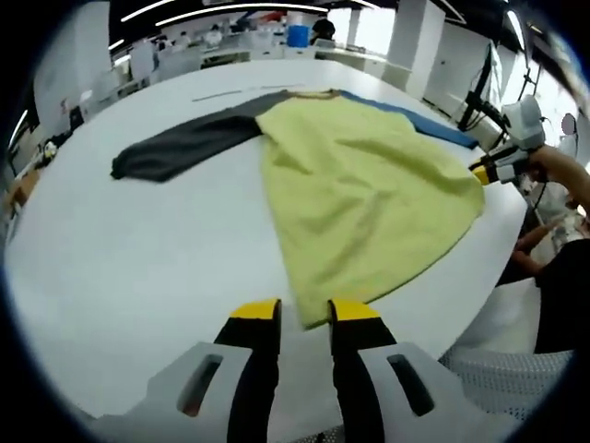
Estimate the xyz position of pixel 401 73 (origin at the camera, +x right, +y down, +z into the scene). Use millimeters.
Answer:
(1979, -2859, 2753)

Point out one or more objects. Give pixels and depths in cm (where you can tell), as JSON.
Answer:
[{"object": "blue sleeve", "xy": [414, 120], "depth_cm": 36.2}, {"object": "dark grey sleeve", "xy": [185, 148], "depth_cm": 21.5}, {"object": "stand", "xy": [479, 92]}, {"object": "white round table", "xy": [138, 249], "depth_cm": 13.1}]

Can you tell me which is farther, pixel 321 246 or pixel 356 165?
pixel 356 165

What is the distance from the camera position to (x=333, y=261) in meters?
0.144

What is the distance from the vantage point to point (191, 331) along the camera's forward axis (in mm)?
101

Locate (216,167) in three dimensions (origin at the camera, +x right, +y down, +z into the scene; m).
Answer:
(-0.097, -0.056, 0.202)

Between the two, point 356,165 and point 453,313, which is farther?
point 356,165

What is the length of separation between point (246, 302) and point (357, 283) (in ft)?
0.262

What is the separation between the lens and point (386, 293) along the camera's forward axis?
0.131 metres

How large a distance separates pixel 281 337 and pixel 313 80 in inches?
23.86

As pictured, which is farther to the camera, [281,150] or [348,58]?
[348,58]

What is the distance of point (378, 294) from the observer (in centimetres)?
13.0

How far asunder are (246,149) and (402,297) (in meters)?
0.230

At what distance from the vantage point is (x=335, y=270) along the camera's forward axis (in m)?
0.139

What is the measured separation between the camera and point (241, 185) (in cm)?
18.6

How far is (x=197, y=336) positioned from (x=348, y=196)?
0.175 m

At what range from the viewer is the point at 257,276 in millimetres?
133

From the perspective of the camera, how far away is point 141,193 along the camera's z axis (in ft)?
0.562
